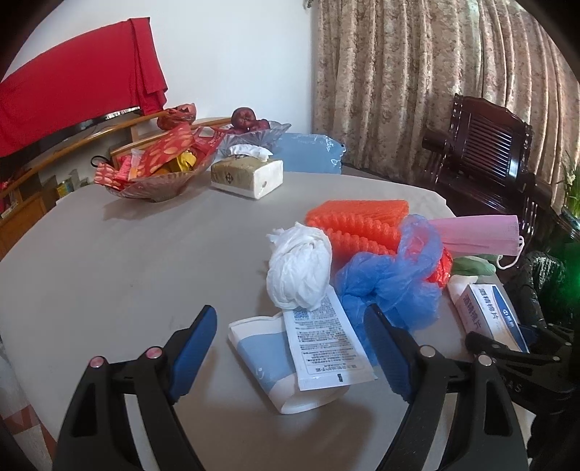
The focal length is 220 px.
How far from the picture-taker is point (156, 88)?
817 mm

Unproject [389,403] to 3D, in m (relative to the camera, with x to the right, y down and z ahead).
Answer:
(0.074, 0.118, 0.124)

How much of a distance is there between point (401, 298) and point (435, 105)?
2.002 m

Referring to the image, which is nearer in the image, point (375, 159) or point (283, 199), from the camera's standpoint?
point (283, 199)

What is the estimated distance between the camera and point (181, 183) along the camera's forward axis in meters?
0.368

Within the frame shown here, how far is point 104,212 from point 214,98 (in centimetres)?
154.5

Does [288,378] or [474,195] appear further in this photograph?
[474,195]

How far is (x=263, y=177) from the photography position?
0.369 meters

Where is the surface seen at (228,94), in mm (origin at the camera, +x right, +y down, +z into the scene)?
(-519, -1271, 1485)

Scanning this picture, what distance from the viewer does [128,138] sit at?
0.884m

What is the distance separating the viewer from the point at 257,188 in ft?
1.211

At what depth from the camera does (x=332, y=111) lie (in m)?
2.012

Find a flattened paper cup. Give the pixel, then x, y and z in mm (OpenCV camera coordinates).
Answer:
(261, 366), at (-18, 73, 121)

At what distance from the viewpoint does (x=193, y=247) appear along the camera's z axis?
0.896ft

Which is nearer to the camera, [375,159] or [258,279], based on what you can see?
[258,279]

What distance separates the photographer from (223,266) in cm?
24.7

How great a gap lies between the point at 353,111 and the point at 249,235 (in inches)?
83.88

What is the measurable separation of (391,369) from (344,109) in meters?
2.321
